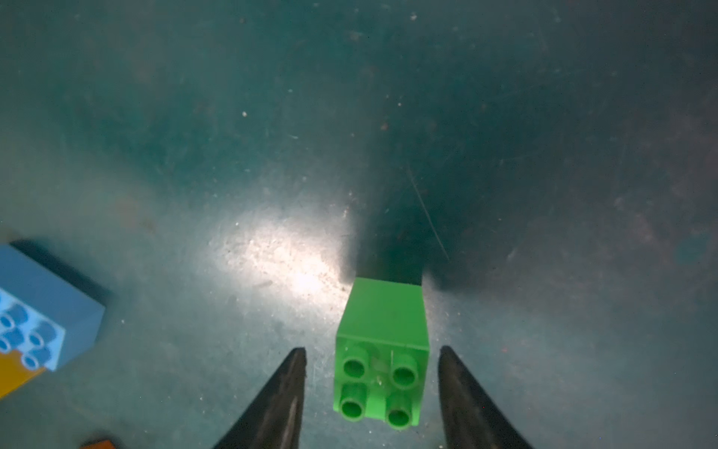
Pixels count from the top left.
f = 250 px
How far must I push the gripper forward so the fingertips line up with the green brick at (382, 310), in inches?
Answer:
0.4
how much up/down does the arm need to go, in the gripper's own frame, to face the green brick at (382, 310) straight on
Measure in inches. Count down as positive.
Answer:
-0.6
